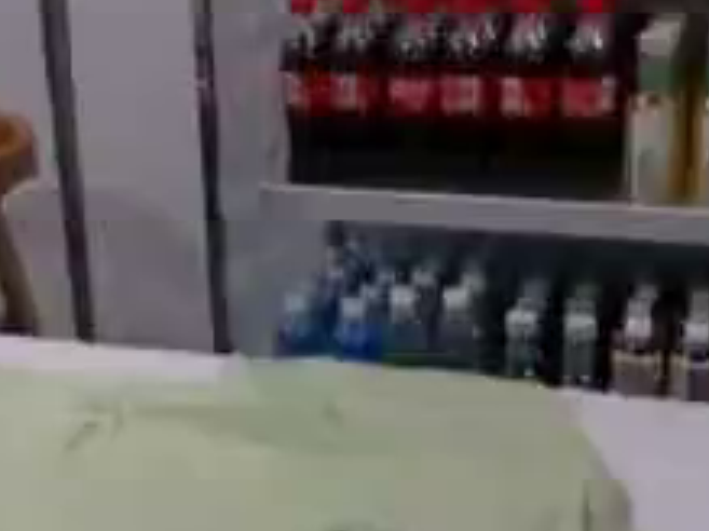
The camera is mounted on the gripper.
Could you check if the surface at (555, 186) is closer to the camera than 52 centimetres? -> nope
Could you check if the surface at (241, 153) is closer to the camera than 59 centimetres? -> nope
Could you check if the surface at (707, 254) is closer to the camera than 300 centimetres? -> yep
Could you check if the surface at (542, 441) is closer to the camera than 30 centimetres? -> nope
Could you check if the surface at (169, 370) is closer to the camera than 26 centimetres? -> nope
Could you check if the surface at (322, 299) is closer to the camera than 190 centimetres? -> yep
